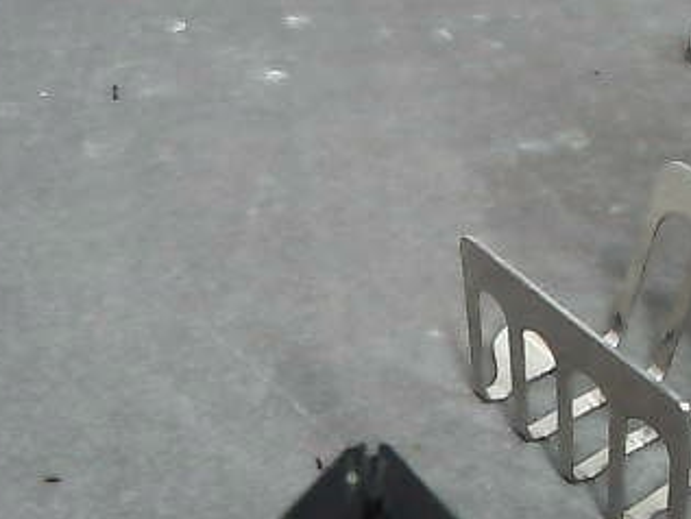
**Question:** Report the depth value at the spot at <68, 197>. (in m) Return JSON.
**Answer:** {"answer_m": 0.39}

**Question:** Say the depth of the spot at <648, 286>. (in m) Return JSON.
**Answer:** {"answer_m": 0.35}

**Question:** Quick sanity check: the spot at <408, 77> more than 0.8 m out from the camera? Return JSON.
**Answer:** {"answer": false}

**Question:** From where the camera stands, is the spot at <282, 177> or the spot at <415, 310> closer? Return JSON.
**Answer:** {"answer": "spot at <415, 310>"}

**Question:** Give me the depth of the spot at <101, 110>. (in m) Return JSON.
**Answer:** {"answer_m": 0.46}

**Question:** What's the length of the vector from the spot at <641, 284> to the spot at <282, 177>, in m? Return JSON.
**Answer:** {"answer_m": 0.15}

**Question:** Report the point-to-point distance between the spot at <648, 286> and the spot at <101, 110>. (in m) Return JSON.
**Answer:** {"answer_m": 0.26}

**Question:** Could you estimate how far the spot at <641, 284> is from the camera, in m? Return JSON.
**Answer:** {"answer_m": 0.35}

